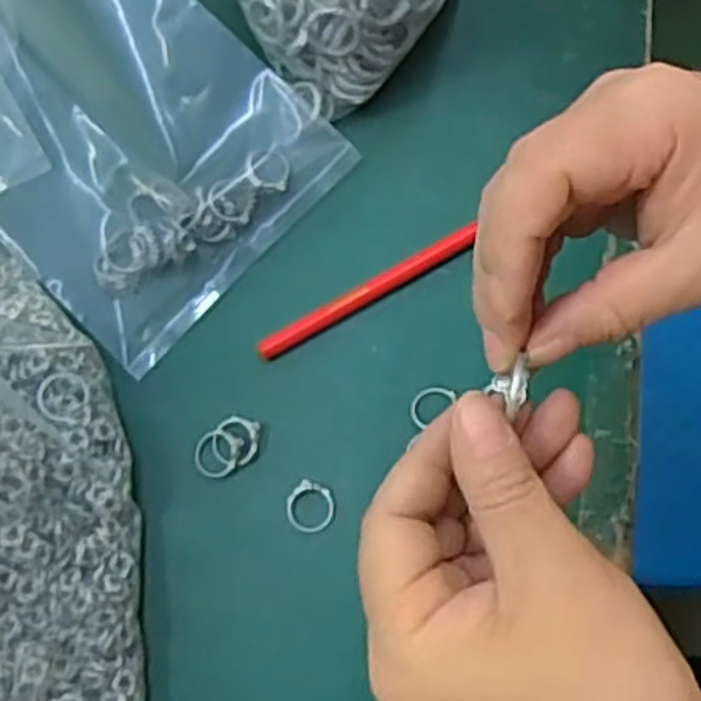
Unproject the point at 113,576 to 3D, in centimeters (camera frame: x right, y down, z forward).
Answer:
(-9.7, 9.3, 37.9)

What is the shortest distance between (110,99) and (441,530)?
0.283 metres

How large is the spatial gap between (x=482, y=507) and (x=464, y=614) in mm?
27

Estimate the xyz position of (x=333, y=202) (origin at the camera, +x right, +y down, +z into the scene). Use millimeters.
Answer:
(-8, -72, 434)

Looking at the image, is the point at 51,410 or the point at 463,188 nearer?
the point at 51,410

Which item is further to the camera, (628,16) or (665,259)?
(628,16)

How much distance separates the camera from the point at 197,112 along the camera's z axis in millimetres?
431

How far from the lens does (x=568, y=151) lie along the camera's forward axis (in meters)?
0.215

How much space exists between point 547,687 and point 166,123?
0.316 m

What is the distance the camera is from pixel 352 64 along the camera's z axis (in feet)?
1.368

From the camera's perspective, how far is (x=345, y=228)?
434mm

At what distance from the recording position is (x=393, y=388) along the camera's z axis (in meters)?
0.414

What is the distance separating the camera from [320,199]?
0.433 meters

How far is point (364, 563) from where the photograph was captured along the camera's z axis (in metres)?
0.233

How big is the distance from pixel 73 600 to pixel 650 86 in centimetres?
29.5

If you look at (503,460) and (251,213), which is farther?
(251,213)

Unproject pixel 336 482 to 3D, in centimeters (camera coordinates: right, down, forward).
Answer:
(-0.6, 5.9, 40.4)

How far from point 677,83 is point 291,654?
282mm

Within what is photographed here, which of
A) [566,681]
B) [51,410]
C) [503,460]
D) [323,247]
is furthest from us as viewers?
[323,247]

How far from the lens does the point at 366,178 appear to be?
0.435 meters

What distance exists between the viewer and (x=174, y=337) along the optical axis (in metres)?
0.426

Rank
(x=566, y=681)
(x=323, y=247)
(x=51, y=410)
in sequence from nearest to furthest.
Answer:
(x=566, y=681) < (x=51, y=410) < (x=323, y=247)

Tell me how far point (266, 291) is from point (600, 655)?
26.2 cm
